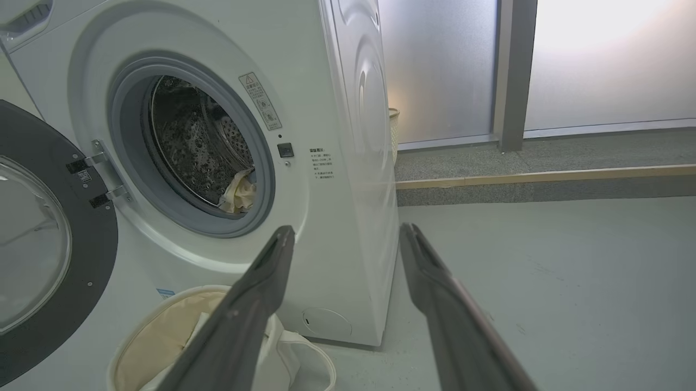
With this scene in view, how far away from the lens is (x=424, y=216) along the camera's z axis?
110.3 centimetres

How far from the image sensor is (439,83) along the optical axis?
4.074 feet

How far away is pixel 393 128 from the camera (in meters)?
1.128

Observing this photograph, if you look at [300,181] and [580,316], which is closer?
[300,181]

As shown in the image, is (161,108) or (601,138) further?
(601,138)

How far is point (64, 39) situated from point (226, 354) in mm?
636

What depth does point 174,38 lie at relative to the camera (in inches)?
15.14

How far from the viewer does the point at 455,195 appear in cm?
112.3

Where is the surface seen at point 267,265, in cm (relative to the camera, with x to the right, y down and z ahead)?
(-2.6, 2.3, 8.9)

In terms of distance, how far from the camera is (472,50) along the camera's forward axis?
3.761ft

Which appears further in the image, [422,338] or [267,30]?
[422,338]

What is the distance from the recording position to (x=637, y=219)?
859 millimetres

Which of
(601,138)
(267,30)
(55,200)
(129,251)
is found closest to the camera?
(267,30)

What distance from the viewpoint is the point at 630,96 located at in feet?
3.568

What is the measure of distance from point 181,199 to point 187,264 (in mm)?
153

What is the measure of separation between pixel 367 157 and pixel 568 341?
603 millimetres

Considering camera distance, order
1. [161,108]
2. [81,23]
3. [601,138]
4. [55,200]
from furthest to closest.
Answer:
[601,138] → [161,108] → [55,200] → [81,23]

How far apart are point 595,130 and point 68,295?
184.4 centimetres

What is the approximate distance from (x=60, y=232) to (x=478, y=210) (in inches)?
48.39

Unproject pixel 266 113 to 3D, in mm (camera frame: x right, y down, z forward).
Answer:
(-121, -126, 408)

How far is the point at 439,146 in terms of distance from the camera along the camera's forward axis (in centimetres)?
133.6

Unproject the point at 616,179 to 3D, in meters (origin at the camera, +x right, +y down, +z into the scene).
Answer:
(1.000, -0.058, 0.939)

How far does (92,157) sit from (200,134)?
0.251 metres
